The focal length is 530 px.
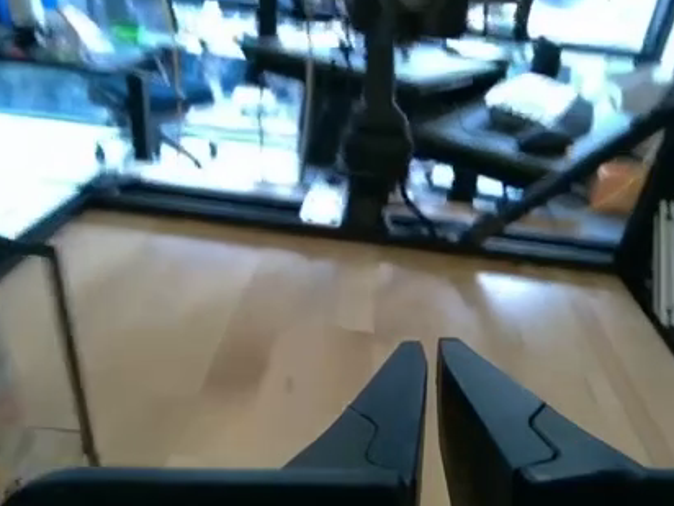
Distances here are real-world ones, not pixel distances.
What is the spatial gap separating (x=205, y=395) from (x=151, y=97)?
2.162m

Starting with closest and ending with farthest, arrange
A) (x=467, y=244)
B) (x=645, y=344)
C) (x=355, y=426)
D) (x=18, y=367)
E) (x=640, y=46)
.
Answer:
(x=355, y=426) < (x=18, y=367) < (x=645, y=344) < (x=467, y=244) < (x=640, y=46)

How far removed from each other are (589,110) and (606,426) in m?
0.945

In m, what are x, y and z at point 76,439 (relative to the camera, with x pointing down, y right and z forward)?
(0.117, -0.163, 0.339)

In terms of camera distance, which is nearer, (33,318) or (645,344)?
(33,318)

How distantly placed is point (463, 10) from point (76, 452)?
395mm

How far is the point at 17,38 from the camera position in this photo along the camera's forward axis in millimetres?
1899

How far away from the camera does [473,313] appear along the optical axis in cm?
57.8

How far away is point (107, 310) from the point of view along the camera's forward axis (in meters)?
0.529

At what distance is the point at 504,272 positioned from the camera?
667 mm

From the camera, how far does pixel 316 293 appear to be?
1.928ft

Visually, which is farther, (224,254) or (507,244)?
(507,244)

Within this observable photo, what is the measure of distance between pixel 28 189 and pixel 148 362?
8.618 feet

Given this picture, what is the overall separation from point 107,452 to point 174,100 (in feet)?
7.392

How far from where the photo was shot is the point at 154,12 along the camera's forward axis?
301.5 cm

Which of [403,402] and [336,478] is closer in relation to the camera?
[336,478]

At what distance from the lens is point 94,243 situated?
25.04 inches

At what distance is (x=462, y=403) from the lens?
0.246ft

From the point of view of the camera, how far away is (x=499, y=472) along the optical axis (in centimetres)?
5.9

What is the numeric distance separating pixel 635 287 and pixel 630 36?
3.209m

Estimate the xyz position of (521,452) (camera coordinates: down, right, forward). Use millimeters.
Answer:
(23, 21, 59)

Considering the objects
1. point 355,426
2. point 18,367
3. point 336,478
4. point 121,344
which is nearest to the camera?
point 336,478

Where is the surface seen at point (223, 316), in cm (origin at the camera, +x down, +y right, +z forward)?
(6.4, -11.3, 53.7)
